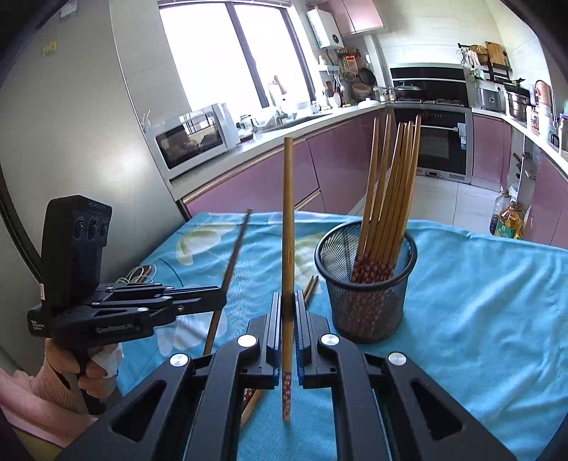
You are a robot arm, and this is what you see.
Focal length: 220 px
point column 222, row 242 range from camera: 45 cm
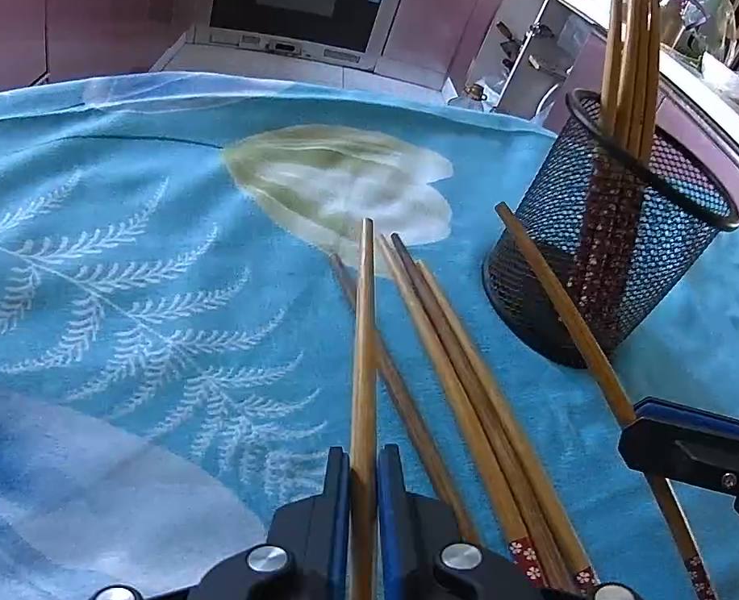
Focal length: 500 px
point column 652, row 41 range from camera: 19 cm
